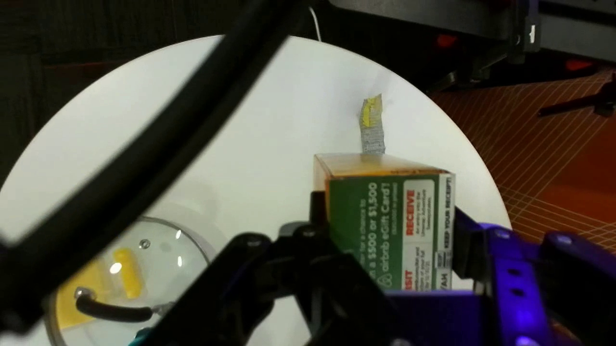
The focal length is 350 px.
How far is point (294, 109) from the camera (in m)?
0.396
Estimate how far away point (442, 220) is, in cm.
13.6
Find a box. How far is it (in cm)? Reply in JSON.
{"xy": [388, 192], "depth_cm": 13.4}
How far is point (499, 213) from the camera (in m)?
0.408
